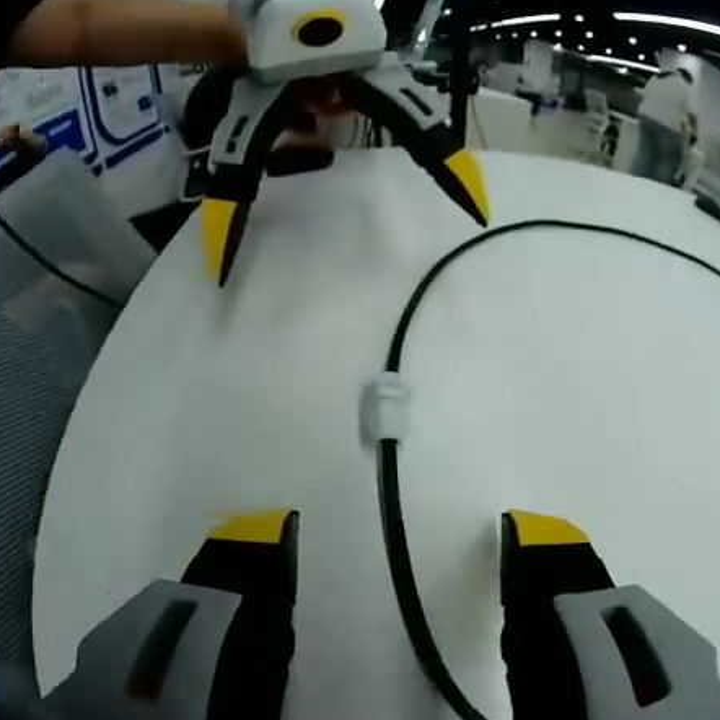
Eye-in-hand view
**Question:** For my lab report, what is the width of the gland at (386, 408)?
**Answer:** 2.3 centimetres

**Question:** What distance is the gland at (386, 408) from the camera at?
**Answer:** 14.8 centimetres

